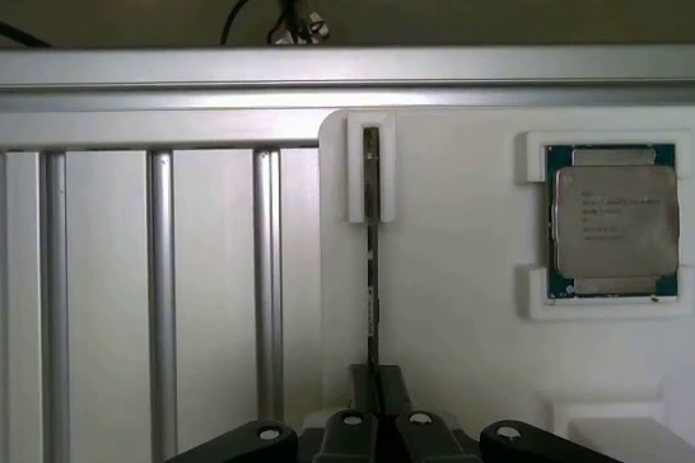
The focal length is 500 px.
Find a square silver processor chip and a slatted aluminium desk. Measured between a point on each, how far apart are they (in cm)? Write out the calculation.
Square silver processor chip: pixel (611, 219), depth ~ 16.7 cm
Slatted aluminium desk: pixel (98, 288), depth ~ 18.4 cm
Offset across the image ~ 18.2 cm
Depth offset = 18.4 - 16.7 = 1.7 cm
Distance = sqrt(offset across the image**2 + depth offset**2) = sqrt(18.2**2 + 1.7**2) = 18.3 cm
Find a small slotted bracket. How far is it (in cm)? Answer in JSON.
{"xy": [351, 169], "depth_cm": 15.7}
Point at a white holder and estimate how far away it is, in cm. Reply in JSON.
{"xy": [453, 313], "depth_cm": 17.8}
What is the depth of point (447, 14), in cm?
106.8
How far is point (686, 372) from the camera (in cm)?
17.9
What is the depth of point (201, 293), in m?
0.185
